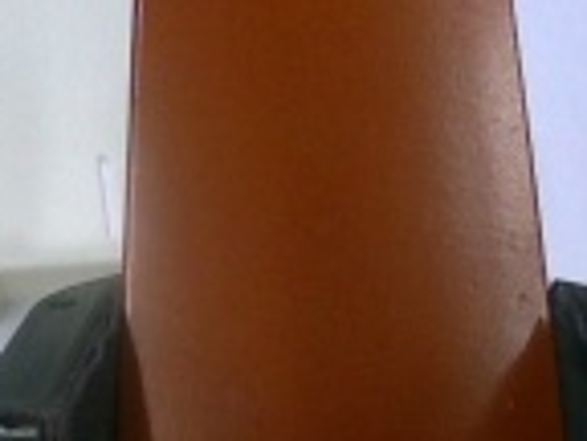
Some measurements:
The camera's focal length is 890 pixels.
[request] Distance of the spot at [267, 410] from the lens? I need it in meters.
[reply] 0.086 m
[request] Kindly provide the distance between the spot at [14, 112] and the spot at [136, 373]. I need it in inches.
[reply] 10.7 in
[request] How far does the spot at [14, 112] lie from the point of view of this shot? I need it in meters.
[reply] 0.339 m
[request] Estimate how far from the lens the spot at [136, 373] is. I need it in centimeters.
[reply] 8.8 cm
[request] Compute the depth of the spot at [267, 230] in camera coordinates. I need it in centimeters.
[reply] 9.2 cm
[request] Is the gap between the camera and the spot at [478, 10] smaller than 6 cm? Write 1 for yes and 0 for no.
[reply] 0
